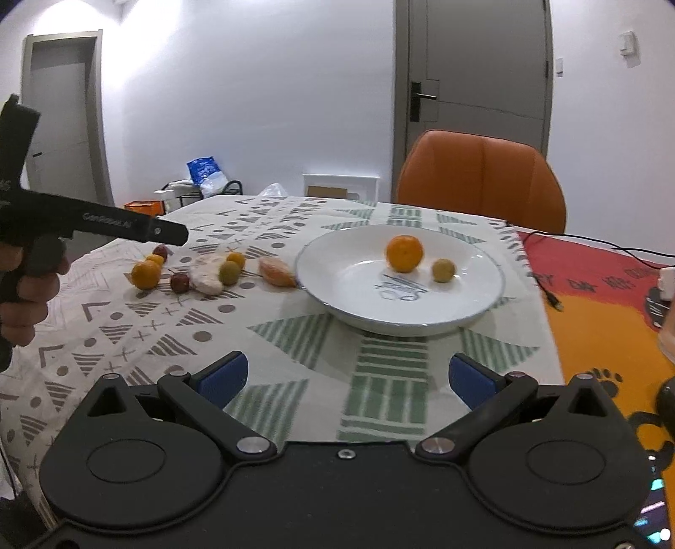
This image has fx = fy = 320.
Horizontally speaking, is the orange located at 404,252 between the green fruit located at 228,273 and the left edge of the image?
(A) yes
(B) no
(B)
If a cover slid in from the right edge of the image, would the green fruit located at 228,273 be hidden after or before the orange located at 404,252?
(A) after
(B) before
(A)
